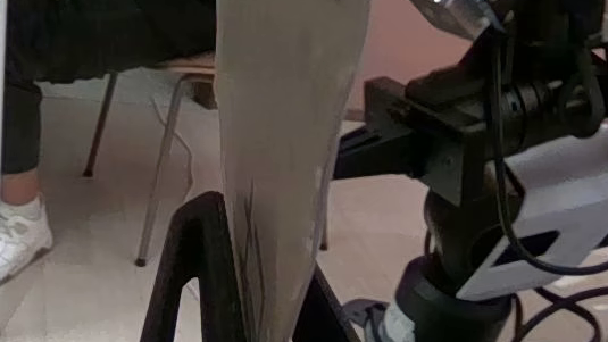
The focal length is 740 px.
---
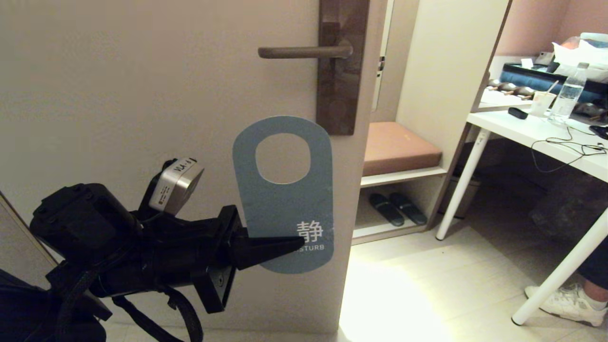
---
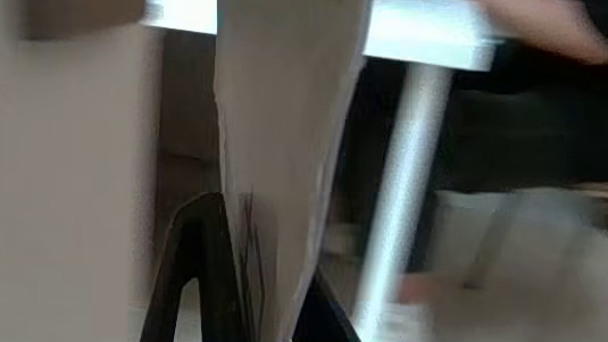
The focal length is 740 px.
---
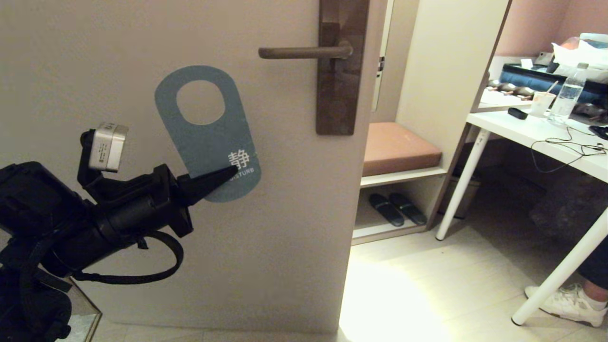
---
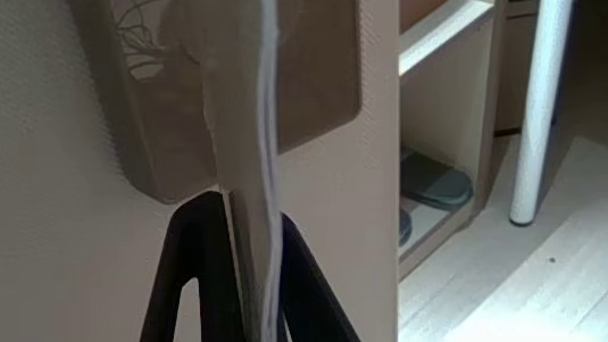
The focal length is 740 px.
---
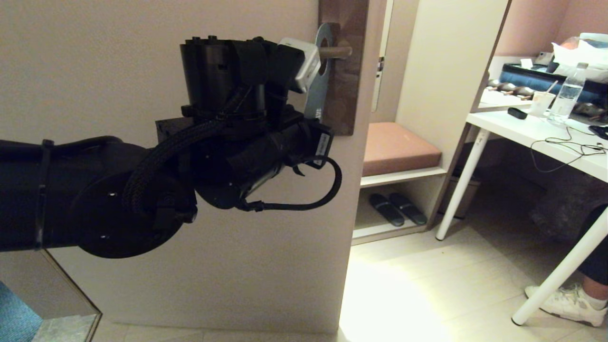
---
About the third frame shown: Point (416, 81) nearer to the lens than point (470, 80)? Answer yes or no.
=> Yes
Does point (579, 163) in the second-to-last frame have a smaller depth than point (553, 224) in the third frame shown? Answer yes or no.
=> Yes
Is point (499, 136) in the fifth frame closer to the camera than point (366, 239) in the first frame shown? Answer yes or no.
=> Yes
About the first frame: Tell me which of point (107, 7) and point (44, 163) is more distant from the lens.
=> point (44, 163)
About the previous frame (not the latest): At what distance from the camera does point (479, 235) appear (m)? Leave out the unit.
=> 1.37
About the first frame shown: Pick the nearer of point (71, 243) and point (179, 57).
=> point (179, 57)
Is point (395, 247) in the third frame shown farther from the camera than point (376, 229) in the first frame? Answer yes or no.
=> No
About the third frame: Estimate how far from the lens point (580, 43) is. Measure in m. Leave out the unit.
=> 1.27
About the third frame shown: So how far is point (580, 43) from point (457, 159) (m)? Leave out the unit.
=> 0.25
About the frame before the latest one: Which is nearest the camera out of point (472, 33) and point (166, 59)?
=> point (166, 59)
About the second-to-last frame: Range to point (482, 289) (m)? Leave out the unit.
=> 1.28
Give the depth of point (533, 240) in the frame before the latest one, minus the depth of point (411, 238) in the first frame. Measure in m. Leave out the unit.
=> -0.64
